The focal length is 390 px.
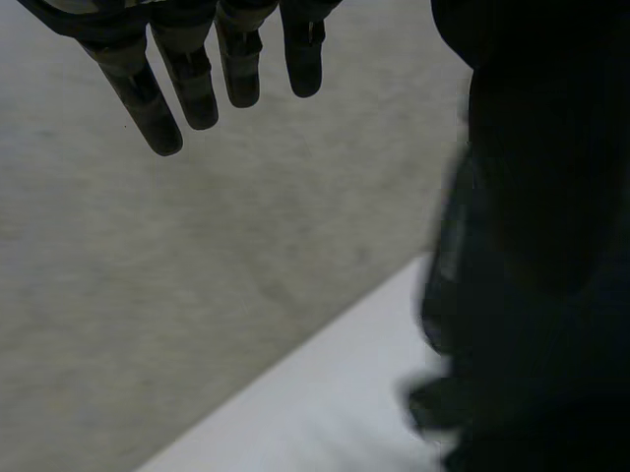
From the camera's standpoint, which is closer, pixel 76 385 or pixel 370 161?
pixel 76 385

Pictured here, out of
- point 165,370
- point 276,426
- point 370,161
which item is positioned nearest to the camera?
point 276,426

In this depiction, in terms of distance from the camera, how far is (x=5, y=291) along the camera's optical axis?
20.64 inches

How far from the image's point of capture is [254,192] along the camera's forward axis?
26.13 inches

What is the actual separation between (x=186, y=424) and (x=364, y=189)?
0.505 metres

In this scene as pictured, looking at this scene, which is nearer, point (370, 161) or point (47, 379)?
point (47, 379)

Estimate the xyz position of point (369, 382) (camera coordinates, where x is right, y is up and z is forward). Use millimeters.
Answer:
(63, -168, 452)

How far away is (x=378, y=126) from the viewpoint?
0.766 metres

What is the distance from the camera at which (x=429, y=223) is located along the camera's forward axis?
79.1 cm

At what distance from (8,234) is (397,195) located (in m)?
0.639

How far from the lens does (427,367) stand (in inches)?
16.56

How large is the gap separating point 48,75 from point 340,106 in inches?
18.63

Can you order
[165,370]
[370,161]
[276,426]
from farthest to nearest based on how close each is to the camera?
1. [370,161]
2. [165,370]
3. [276,426]

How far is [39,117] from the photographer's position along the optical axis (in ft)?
1.824

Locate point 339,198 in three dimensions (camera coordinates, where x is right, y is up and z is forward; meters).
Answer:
(0.043, 0.077, 0.721)

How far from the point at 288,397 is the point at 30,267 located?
404mm

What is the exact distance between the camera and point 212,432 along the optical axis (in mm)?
548

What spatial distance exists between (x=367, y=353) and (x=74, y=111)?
55.4 cm

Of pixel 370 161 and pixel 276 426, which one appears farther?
pixel 370 161

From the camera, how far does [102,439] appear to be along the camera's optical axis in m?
0.552

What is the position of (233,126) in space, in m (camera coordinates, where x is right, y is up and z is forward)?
(-0.140, 0.193, 0.659)

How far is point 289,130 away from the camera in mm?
696

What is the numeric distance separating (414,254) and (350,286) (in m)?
0.155
